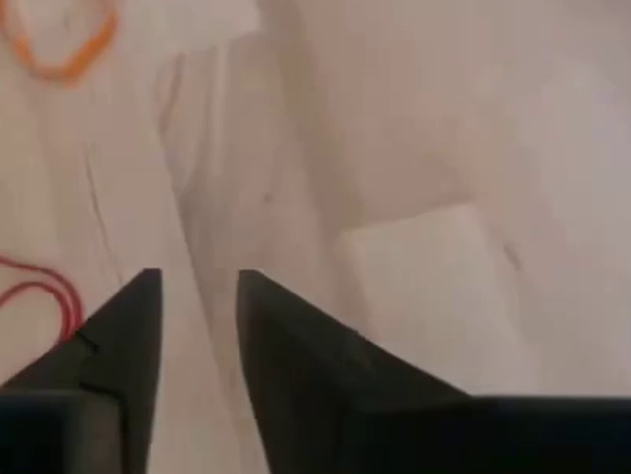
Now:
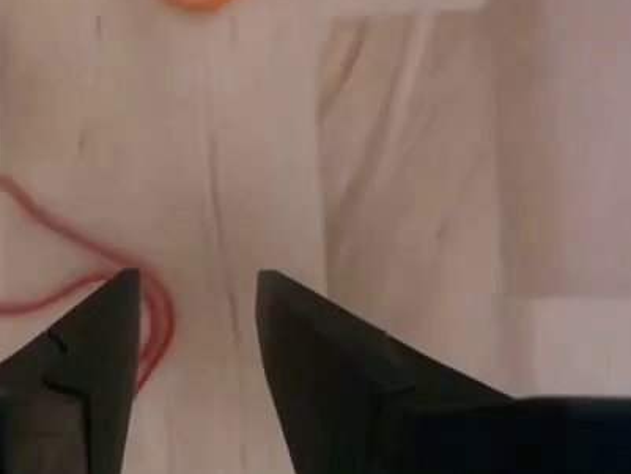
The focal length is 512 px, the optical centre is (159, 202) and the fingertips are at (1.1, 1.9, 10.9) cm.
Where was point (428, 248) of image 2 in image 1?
[259, 210]
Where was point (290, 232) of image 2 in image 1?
[154, 219]
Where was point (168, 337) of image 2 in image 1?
[77, 319]
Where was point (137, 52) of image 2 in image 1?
[27, 117]
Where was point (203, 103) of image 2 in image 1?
[78, 144]
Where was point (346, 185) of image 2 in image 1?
[190, 177]
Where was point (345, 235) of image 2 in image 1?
[195, 213]
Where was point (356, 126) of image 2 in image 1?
[188, 133]
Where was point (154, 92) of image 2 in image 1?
[42, 142]
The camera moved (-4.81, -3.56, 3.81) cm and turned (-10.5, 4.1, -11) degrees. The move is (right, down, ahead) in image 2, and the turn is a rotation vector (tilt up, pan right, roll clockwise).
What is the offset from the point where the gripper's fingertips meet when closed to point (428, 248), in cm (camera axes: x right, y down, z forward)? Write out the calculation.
In image 1: (259, 210)
Lens distortion: small
With the camera's turn undone = (259, 210) rotated by (10.5, -4.1, 11) degrees = (228, 132)
Disparity in x = 228 − 428 = -200 px
Pixels from centre = 228 − 159 = 69 px
Depth = (focal length × move right − pixels from centre × move ahead) ÷ disparity = (512 × (-4.81) − 69 × 3.81) ÷ (-200) = (-2462.72 − 262.89) ÷ (-200) = -2725.61 ÷ (-200) = 13.6 cm
Right of the camera = (x − centre x) × depth ÷ focal length = (428 − 159) × 13.6 ÷ 512 = 7.1 cm
Down from the camera = (y − centre y) × depth ÷ focal length = (248 − 202) × 13.6 ÷ 512 = 1.2 cm
Offset = (right, down, depth) − fingertips = (7.1, 1.2, 13.6) − (1.1, 1.9, 10.9) = (6.0, -0.7, 2.7) cm
Between the fingers? no
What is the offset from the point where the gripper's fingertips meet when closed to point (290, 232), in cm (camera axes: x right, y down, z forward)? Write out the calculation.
In image 1: (154, 219)
Lens distortion: small
With the camera's turn undone = (154, 219) rotated by (10.5, -4.1, 11) degrees = (123, 120)
Disparity in x = 123 − 290 = -167 px
Pixels from centre = 123 − 159 = -36 px
Depth = (focal length × move right − pixels from centre × move ahead) ÷ disparity = (512 × (-4.81) − (-36) × 3.81) ÷ (-167) = (-2462.72 − (-137.16)) ÷ (-167) = -2325.56 ÷ (-167) = 13.9 cm
Right of the camera = (x − centre x) × depth ÷ focal length = (290 − 159) × 13.9 ÷ 512 = 3.6 cm
Down from the camera = (y − centre y) × depth ÷ focal length = (232 − 202) × 13.9 ÷ 512 = 0.8 cm
Offset = (right, down, depth) − fingertips = (3.6, 0.8, 13.9) − (1.1, 1.9, 10.9) = (2.5, -1.1, 3.0) cm
Between the fingers? no
